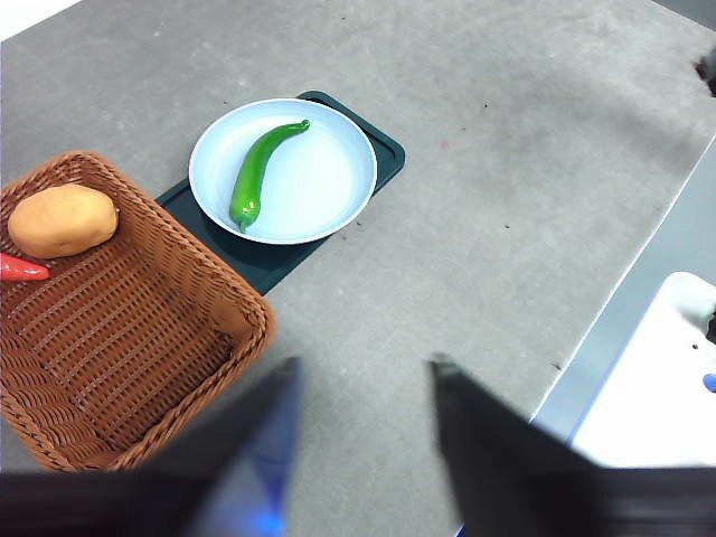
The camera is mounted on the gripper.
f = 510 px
[request] To place the wicker basket @ <120, 346> at the plate @ <319, 179>, which direction across the image would it travel, left or right?
[reply] right
[request] Compared to the wicker basket @ <120, 346>, is the dark green tray @ <262, 263> more to the left or to the right in this photo?
[reply] right
[request] In terms of the image's left and right, which way does the pepper @ <244, 206> go to reach the wicker basket @ <120, 346>?
[reply] left
[request] Vertical direction only, in the image: which way is the dark green tray @ <262, 263> from the wicker basket @ <120, 346>, up or down?
[reply] up
[request] To place the plate @ <319, 179> at the wicker basket @ <120, 346>, would a person move it down or up in the picture?
[reply] down
[request] To put the wicker basket @ <120, 346> at the pepper @ <244, 206>, which way in the frame must it move? Answer with up or down.
[reply] up
[request] Can you tell me if the plate @ <319, 179> is too wide for a gripper that opens to 460 millimetres?
[reply] no
